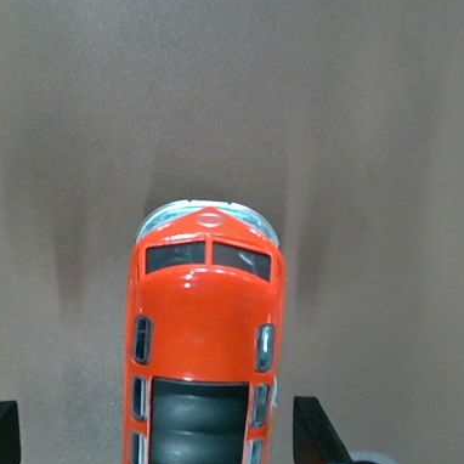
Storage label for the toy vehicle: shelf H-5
How far off is the bus seen at (152, 451) from the hand's fingertips (inches)? Tell me briefly.
Estimated at 1.3 in.

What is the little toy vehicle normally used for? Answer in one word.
Play

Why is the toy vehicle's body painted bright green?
It's orange-red, not green.

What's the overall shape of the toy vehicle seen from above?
A long rectangle, rounded at the front

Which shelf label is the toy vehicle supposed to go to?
Shelf H-5

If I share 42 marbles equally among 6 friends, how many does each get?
7 marbles each

